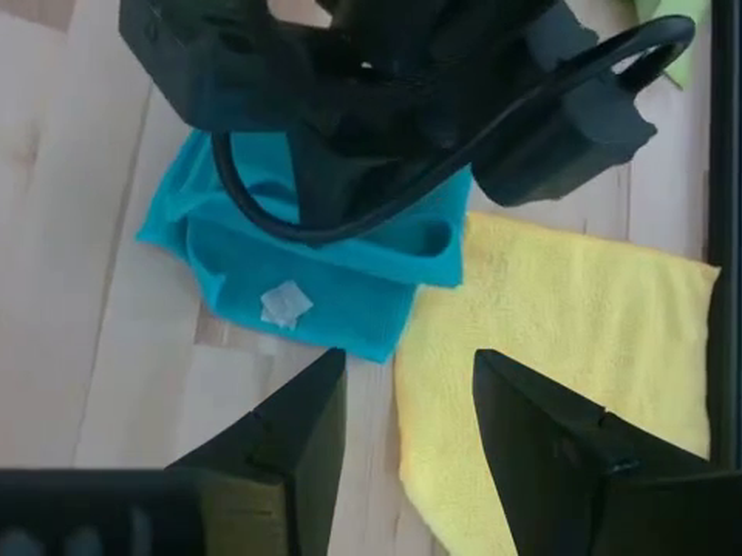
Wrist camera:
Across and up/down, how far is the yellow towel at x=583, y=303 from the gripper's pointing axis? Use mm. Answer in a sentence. The gripper should go 150 millimeters right and 88 millimeters down.
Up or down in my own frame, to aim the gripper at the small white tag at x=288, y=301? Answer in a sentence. Move the gripper down.
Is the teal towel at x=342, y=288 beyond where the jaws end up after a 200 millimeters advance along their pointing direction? No
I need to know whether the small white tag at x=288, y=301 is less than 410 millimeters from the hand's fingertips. Yes
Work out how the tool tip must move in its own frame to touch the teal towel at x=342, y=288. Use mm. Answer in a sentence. In the end effector's own frame, reaching the teal towel at x=342, y=288 takes a move of 23 millimeters left, 47 millimeters down and 168 millimeters forward.
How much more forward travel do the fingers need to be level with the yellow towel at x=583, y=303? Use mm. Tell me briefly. Approximately 241 millimeters.
